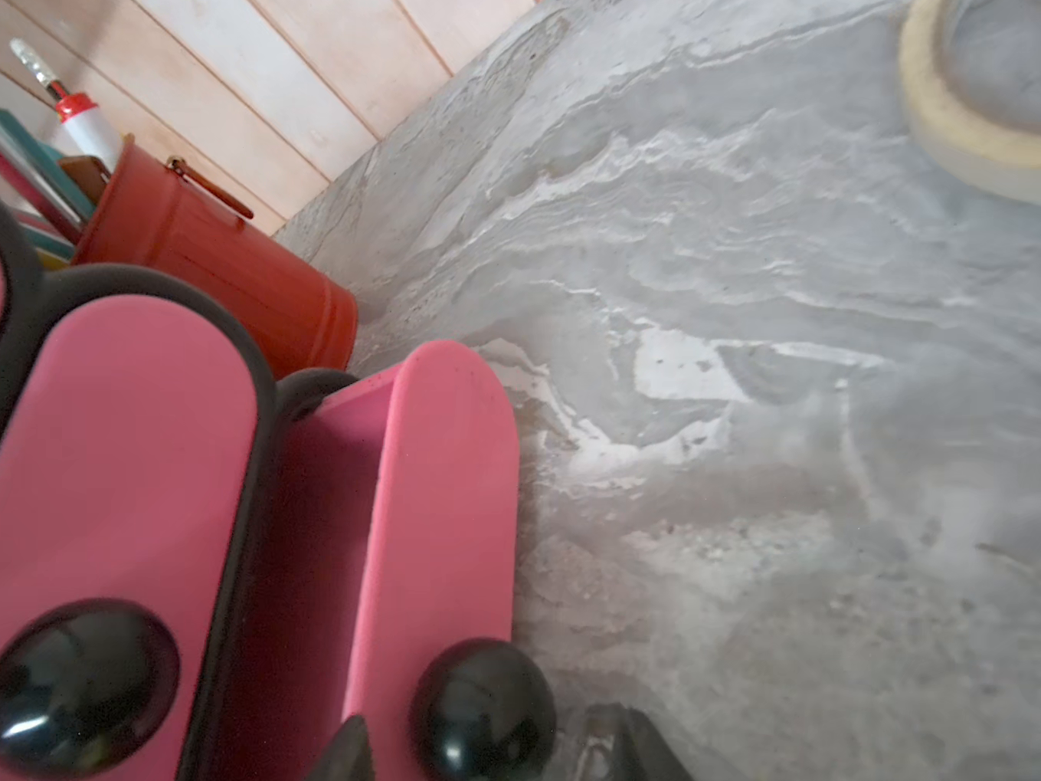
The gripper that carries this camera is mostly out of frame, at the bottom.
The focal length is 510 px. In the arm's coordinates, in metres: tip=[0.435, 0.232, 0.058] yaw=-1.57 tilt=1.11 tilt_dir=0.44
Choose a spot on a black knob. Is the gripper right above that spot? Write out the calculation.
Black knob: at (480, 739)
Where the gripper would land: (527, 744)
Gap right in the picture ≈ -0.007 m
Gap up in the picture ≈ 0.001 m
Picture right, in the arm's axes = (cos(yaw), sin(yaw)) = (cos(-1.57), sin(-1.57)) = (0.001, -1.000)
Picture up, in the arm's axes = (-sin(yaw), cos(yaw)) = (1.000, 0.001)
Move = gap right × picture right + gap up × picture up = -0.007 × (0.001, -1.000) + 0.001 × (1.000, 0.001) = (0.001, 0.007) m
Goal = tip + move = (0.435, 0.232) + (0.001, 0.007) = (0.436, 0.239) m
Length of the move = √(0.001² + 0.007²) = 0.007 m
Lined up (within 0.02 m)? 0.007 < 0.02, so yes
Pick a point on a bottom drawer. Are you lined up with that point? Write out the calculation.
Bottom drawer: at (436, 516)
Where the gripper would land: (527, 744)
Gap right in the picture ≈ -0.023 m
Gap up in the picture ≈ 0.048 m
Picture right, in the arm's axes = (cos(yaw), sin(yaw)) = (cos(-1.57), sin(-1.57)) = (0.001, -1.000)
Picture up, in the arm's axes = (-sin(yaw), cos(yaw)) = (1.000, 0.001)
Move = gap right × picture right + gap up × picture up = -0.023 × (0.001, -1.000) + 0.048 × (1.000, 0.001) = (0.048, 0.023) m
Goal = tip + move = (0.435, 0.232) + (0.048, 0.023) = (0.483, 0.255) m
Length of the move = √(0.048² + 0.023²) = 0.053 m
Lined up (within 0.02 m)? 0.053 ≥ 0.02, so no
